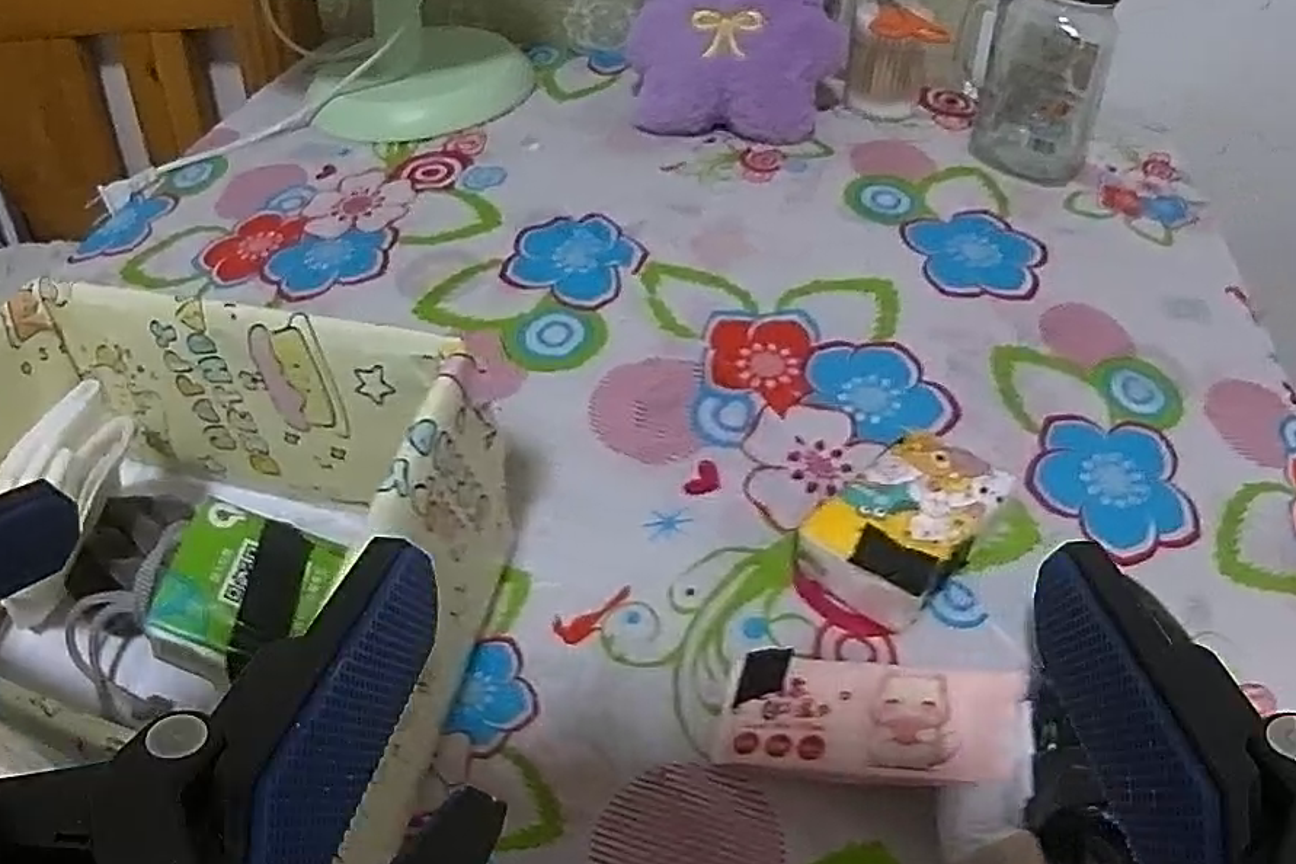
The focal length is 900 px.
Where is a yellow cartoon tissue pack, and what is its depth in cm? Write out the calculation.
Pixel: (898, 528)
Edges: (846, 484), (962, 565)
Span in pixels = √((962 - 846)² + (565 - 484)²) = 141 px
Actual span ≈ 5.1 cm
Distance from the camera = focal length · actual span / span in pixels = 900 · 5.1 / 141 = 32.6 cm
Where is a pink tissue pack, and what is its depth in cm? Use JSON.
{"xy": [898, 726], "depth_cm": 24.8}
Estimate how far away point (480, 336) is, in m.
0.41
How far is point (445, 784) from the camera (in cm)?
24.3
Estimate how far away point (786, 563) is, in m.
0.32
